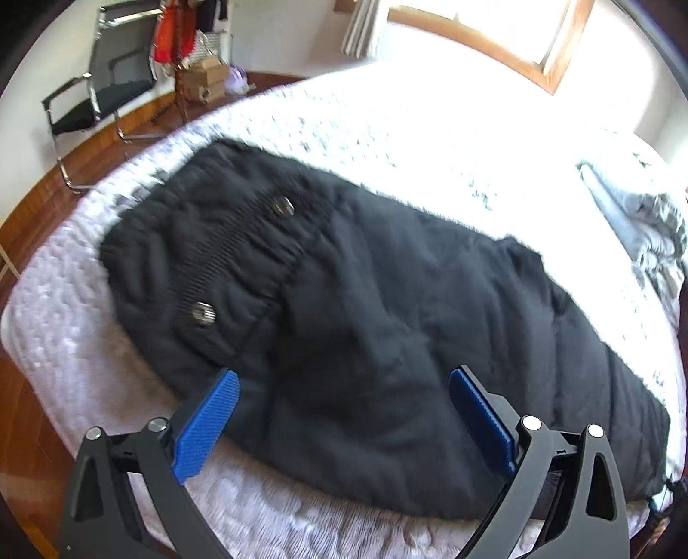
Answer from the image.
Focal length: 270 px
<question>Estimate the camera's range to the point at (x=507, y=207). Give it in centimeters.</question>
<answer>38.9</answer>
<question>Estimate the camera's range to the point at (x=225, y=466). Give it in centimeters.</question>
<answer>12.3</answer>
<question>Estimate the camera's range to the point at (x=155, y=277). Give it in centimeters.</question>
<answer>16.7</answer>
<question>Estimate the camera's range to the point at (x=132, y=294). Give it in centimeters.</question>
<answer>16.0</answer>
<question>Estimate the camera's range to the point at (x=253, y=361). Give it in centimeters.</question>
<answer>15.9</answer>
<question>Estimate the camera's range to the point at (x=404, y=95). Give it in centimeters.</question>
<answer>68.2</answer>
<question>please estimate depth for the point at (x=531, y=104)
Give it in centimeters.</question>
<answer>129.3</answer>
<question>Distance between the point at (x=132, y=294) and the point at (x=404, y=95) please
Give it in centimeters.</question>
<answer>92.4</answer>
